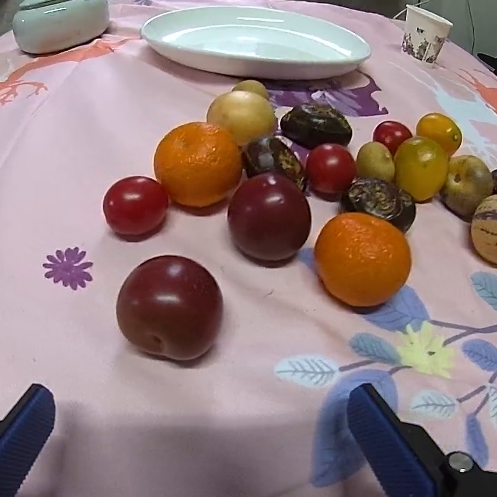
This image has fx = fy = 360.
Prompt: need width of the dark plum
[a] 0.039 meters [b] 0.024 meters [c] 0.063 meters
Response: a

Prompt: Between the dark plum and the white dish, what's closest to the camera?
[a] the dark plum [b] the white dish
Response: a

